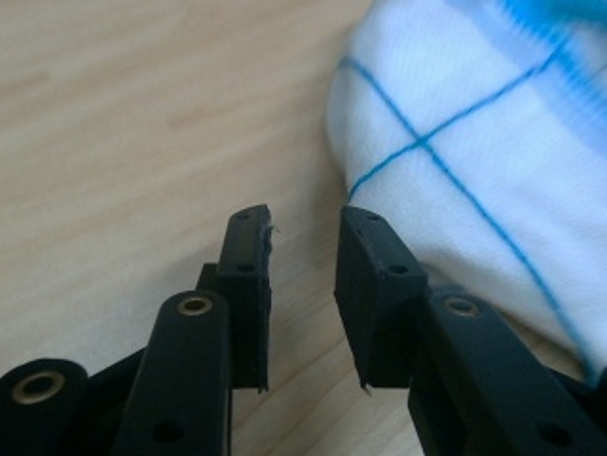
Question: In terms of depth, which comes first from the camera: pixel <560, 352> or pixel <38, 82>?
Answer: Pixel <560, 352>, it seems.

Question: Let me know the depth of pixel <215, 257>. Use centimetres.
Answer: Pixel <215, 257> sits about 13.4 cm away.

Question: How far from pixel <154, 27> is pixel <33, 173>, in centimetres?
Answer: ~9.1 cm

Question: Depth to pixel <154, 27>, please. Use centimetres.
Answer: That's 18.6 cm.

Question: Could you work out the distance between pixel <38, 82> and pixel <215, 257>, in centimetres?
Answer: ~11.5 cm

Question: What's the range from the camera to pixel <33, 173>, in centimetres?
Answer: It's roughly 14.3 cm from the lens.

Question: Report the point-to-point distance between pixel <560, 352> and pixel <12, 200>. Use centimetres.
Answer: Best guess: 17.8 cm.

